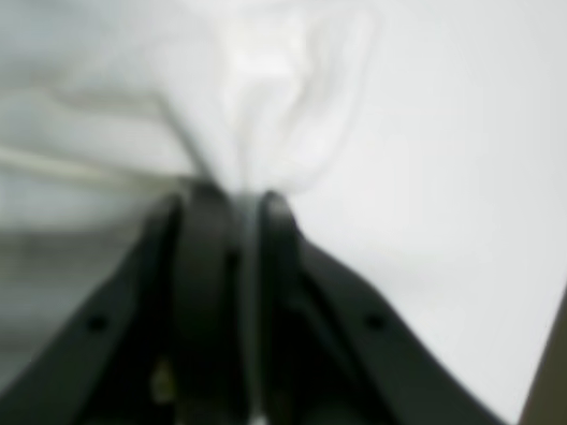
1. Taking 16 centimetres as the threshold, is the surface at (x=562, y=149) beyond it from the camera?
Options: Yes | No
Yes
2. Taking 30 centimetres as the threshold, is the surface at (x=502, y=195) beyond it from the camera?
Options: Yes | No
No
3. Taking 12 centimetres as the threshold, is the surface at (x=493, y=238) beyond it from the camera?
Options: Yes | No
Yes
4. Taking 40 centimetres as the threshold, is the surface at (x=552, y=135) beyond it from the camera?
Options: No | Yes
No
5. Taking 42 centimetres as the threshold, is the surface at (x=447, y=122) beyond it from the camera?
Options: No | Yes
No
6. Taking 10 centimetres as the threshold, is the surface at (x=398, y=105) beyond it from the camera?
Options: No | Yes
Yes
